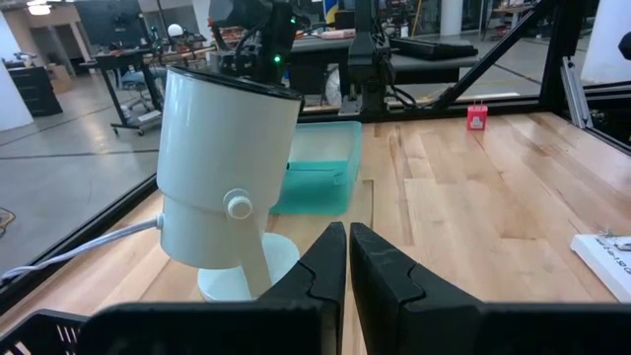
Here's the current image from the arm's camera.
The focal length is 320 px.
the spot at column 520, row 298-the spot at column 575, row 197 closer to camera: The spot at column 520, row 298
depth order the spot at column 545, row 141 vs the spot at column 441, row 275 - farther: The spot at column 545, row 141
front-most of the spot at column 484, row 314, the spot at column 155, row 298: The spot at column 484, row 314
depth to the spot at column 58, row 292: 14.1 inches
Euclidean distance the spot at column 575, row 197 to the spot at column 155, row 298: 20.5 inches
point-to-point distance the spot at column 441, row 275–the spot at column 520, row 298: 2.8 inches
